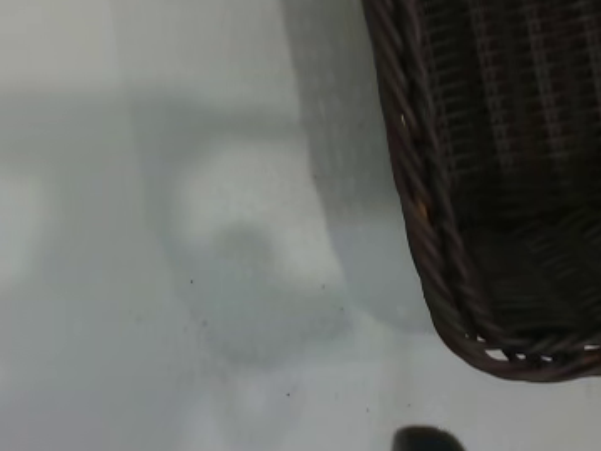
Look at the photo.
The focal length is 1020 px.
In this image, is the basket at (561,104) over 1.1 meters away from the camera? Yes or no? no
What distance is pixel (456,178) from the camera at (meters)? Tell me briefly. 0.421 meters, roughly.
Find the depth of pixel (24,393). I need it in meters. Tell me briefly. Looks like 0.411 meters.
Estimate the camera's range to pixel (352,357). I need it in meters. Tell me briefly. Maybe 0.431 meters.
What's the depth to pixel (107,361) (meters)? Tell me briefly. I'd say 0.416 meters.
